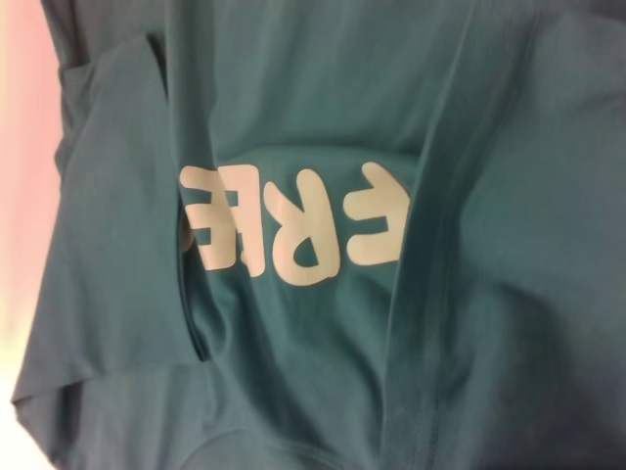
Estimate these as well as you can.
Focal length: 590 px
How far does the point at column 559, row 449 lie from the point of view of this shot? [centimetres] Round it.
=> 20 cm.
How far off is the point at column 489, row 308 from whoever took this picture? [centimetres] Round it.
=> 21 cm.
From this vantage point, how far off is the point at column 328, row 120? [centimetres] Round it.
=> 27 cm.
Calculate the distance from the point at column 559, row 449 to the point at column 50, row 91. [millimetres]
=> 392 mm.
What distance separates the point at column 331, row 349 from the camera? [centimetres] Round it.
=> 27 cm.
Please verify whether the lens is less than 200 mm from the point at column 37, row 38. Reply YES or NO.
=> NO.
